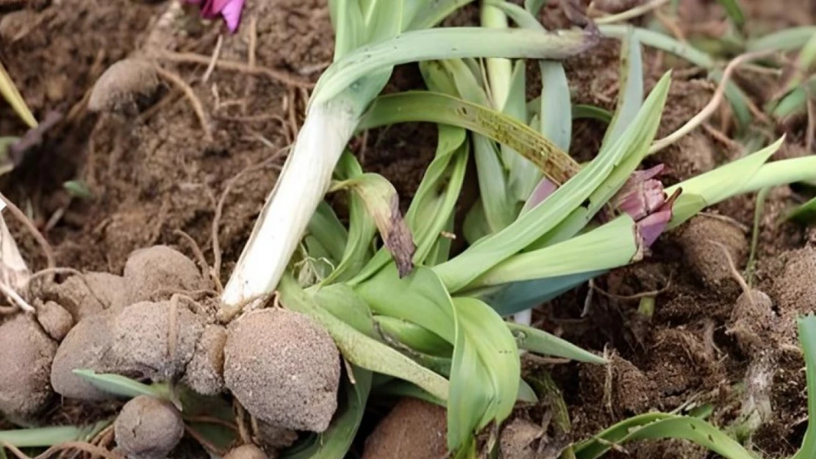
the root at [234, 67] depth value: 65.3 cm
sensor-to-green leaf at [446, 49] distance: 55.1 cm
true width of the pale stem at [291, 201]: 1.9 cm
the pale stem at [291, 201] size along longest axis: 9.6 cm
